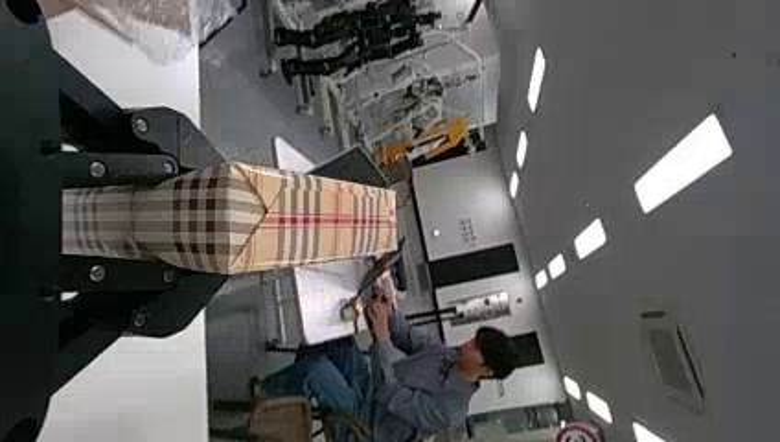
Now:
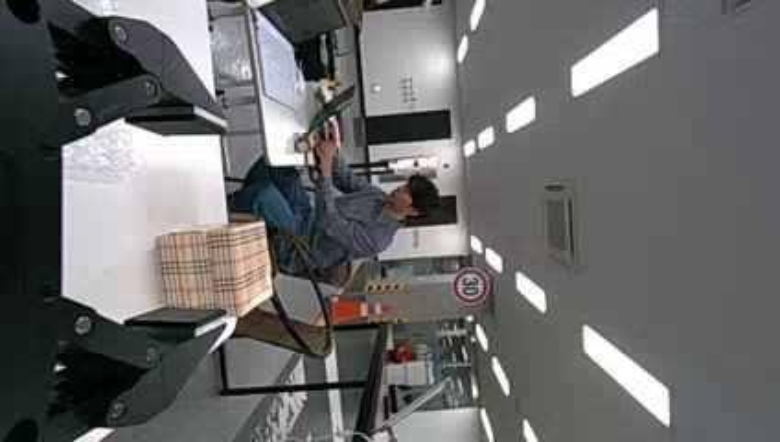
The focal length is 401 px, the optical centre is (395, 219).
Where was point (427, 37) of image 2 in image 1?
[478, 180]
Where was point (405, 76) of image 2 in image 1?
[462, 218]
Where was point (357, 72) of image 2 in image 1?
[416, 221]
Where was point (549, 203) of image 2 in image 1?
[651, 334]
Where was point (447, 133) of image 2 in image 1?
[515, 266]
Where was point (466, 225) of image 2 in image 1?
[555, 365]
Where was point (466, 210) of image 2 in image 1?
[551, 348]
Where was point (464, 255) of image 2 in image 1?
[560, 402]
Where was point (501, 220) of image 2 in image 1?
[596, 356]
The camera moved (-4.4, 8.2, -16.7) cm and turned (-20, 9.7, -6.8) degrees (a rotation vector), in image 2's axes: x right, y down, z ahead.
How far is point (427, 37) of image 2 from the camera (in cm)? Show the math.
In image 1: (478, 180)
Lens distortion: small
With the camera's turn undone = (478, 180) rotated by (20, -9.7, 6.8) degrees = (426, 37)
Disparity in x = 426 - 427 = -1 px, too small to triangulate
Estimated depth ≈ 830.1 cm
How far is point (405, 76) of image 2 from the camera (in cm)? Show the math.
In image 1: (462, 218)
Lens distortion: small
With the camera's turn undone = (462, 218) rotated by (20, -9.7, 6.8) degrees = (403, 77)
Disparity in x = 403 - 405 = -2 px, too small to triangulate
Estimated depth ≈ 837.7 cm
